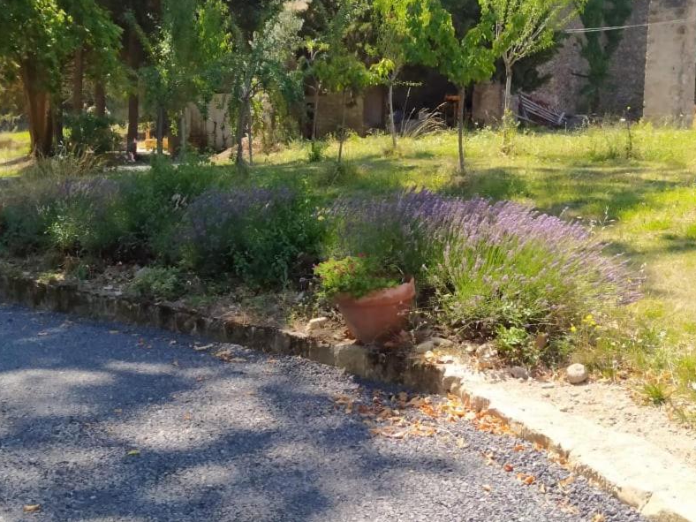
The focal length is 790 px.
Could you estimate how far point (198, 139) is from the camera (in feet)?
85.1

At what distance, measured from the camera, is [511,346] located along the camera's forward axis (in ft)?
14.9

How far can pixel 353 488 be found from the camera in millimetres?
3362

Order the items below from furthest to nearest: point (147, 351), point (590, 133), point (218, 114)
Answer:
point (218, 114) > point (590, 133) > point (147, 351)

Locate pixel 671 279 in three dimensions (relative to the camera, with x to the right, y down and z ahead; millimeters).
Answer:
(2540, 146, 6192)

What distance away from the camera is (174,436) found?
3.90 metres

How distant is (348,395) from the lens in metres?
4.54

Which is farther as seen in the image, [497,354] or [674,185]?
[674,185]

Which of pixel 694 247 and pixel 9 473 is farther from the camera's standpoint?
pixel 694 247

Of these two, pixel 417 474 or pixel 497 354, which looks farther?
pixel 497 354

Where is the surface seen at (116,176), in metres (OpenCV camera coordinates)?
(-2.67, -0.97, 9.07)

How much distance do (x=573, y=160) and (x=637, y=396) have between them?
9349 mm

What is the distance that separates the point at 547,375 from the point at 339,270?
1.40m

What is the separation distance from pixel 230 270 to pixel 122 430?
2551 mm

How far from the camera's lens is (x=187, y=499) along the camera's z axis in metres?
3.25

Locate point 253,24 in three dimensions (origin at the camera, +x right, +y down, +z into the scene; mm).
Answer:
(-2436, -6130, 20434)

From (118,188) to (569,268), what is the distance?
15.2 feet

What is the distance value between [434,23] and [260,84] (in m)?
3.58

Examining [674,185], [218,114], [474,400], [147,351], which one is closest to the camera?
[474,400]

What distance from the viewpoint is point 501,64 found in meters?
22.5

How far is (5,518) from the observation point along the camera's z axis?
3.11m

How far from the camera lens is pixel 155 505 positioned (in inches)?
126

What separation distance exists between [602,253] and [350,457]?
4175 millimetres
